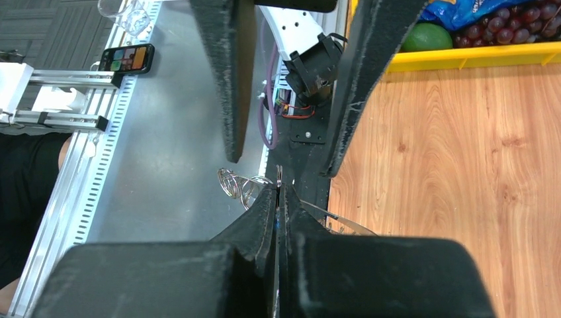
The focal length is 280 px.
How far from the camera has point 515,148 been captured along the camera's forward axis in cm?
45.1

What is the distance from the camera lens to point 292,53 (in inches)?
16.01

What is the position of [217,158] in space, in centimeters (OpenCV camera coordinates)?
(-11.7, 0.3, 55.7)

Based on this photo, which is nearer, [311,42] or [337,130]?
[337,130]

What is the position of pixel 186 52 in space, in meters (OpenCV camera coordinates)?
(-0.210, -0.244, 0.655)

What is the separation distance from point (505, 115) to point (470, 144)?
0.250 ft

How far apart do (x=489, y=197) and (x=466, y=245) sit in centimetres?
8.4

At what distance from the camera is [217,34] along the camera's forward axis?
3.58 inches

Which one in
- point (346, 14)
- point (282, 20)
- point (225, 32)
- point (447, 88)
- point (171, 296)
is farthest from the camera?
point (346, 14)

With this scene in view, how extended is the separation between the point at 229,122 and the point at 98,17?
8.064 feet

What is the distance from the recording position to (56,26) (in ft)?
6.77

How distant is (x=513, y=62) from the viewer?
47.8 cm

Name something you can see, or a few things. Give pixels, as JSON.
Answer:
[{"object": "keyring", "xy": [235, 184]}]

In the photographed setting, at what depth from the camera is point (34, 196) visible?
745mm

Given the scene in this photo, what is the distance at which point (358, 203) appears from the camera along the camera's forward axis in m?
0.48

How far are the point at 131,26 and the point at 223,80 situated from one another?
28.28 inches

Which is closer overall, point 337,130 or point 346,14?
point 337,130

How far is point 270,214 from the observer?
3.99 inches
